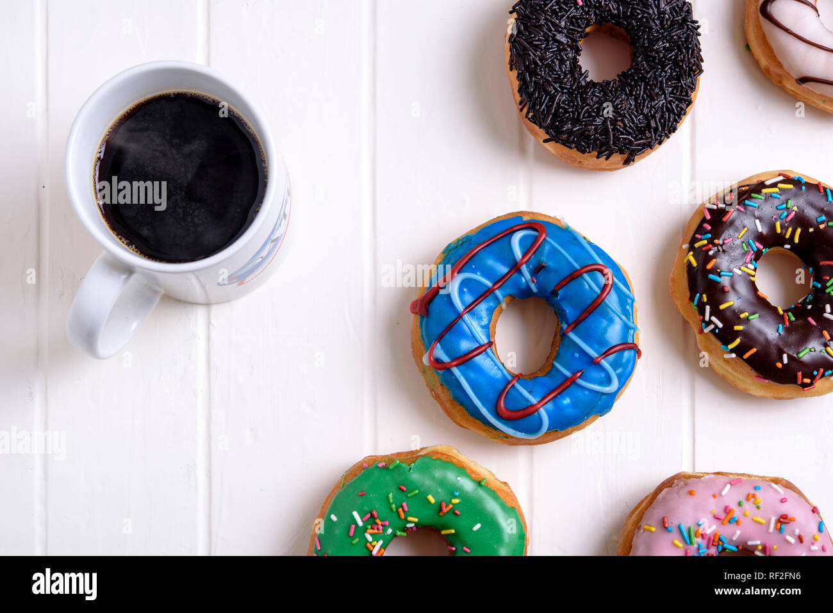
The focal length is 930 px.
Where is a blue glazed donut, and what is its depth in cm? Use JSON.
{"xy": [480, 304], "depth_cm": 41.2}
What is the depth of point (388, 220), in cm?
44.5
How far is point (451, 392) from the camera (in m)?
0.414
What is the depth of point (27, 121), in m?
0.442
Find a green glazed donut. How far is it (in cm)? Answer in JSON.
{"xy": [419, 506], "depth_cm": 41.1}
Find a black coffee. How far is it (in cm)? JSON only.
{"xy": [180, 177], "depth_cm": 36.8}
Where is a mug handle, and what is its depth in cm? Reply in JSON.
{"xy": [109, 307], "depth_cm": 35.2}
